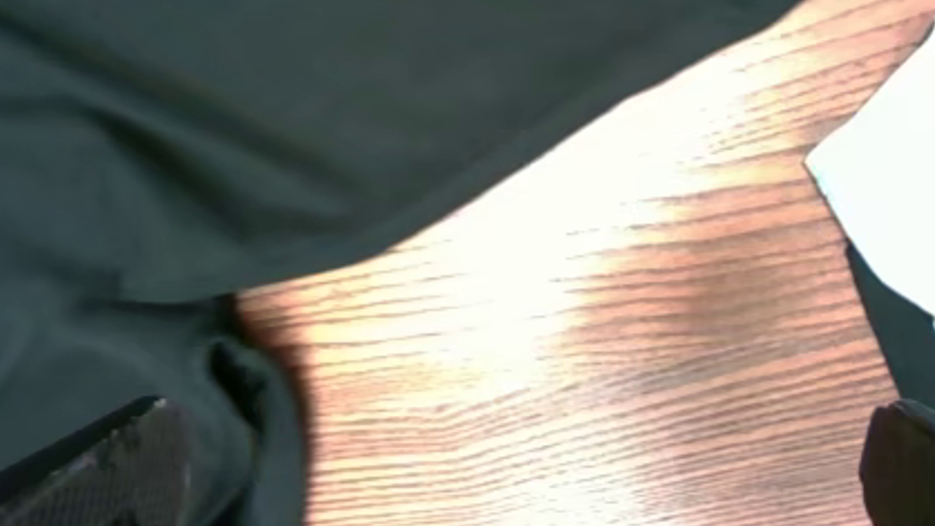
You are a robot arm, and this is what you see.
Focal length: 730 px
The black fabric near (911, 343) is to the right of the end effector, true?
Yes
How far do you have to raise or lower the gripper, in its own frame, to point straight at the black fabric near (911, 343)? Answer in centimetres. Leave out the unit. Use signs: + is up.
-10
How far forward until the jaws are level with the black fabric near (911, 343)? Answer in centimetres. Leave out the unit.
14
